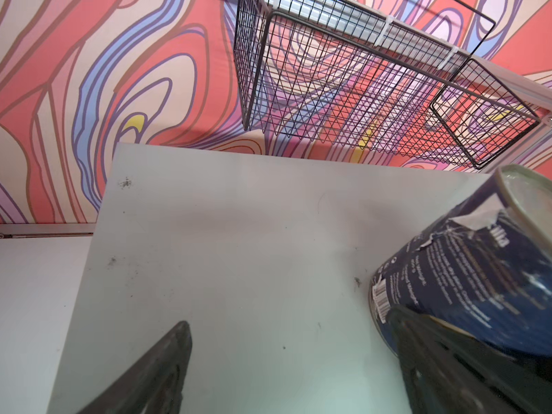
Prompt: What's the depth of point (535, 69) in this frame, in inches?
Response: About 16.9 inches

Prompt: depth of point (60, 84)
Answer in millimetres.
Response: About 332 millimetres

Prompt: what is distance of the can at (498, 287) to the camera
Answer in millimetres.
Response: About 89 millimetres

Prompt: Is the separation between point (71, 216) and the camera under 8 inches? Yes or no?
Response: No

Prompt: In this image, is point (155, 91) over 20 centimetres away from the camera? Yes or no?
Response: Yes

